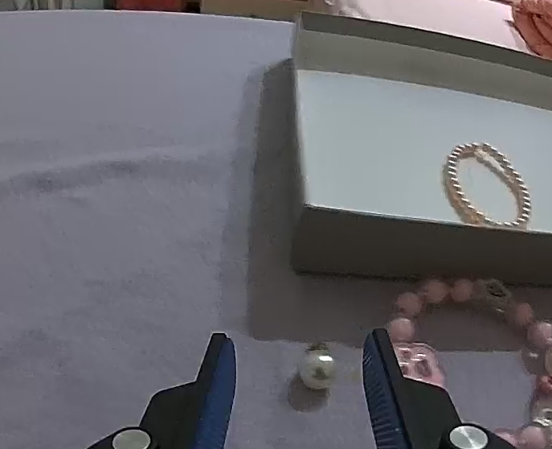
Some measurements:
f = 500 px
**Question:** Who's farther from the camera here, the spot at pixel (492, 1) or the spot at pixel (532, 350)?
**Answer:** spot at pixel (492, 1)

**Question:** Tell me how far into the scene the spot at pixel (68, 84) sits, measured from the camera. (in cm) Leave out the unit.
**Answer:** 28.3

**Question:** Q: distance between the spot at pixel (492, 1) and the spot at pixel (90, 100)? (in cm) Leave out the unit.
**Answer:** 176.8

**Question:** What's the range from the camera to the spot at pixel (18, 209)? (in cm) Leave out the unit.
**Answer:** 20.1

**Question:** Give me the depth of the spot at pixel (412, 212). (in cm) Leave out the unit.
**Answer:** 22.7

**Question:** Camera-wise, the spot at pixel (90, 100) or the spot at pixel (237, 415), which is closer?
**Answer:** spot at pixel (237, 415)

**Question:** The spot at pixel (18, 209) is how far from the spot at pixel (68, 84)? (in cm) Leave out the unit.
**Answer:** 11.5

